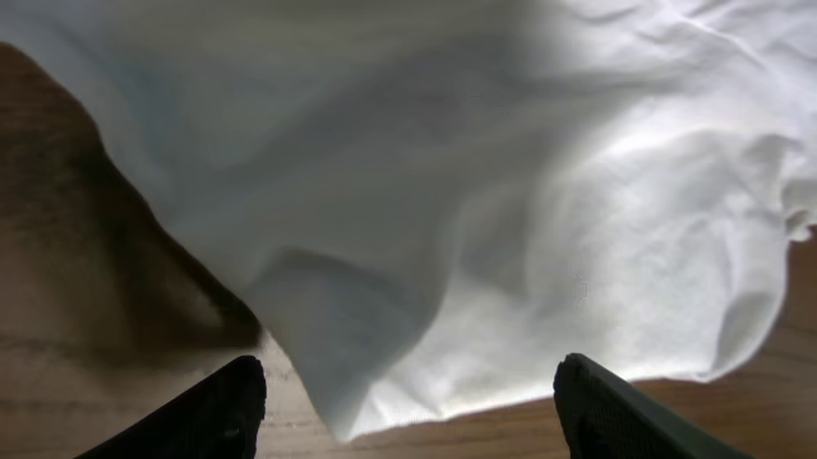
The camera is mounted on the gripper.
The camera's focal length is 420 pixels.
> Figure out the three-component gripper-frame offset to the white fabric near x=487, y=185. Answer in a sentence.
Seen from the gripper's frame, the fingertips reach the white fabric by moving 2.0 cm right, 3.6 cm up and 2.9 cm forward.
